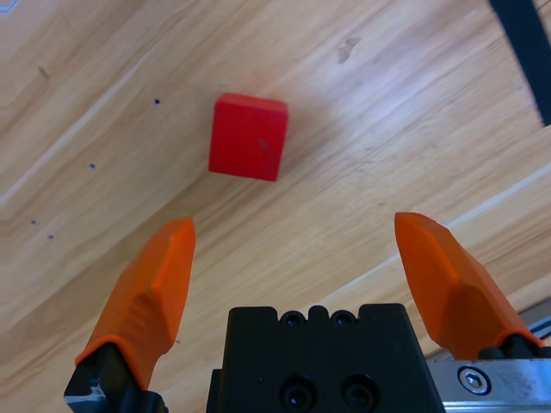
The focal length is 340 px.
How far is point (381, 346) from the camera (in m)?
0.071
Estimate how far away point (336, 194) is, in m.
0.241
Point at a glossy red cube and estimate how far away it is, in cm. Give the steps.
Pixel: (250, 136)
Opposite edges: (212, 130), (284, 142)
Apparent size = sqrt((284 - 212)**2 + (142 - 130)**2) = 73 px
Real size ~ 3.9 cm
Depth = focal length * real size / apparent size = 340 * 3.9 / 73 = 18.2 cm
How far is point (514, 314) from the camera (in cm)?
8.4
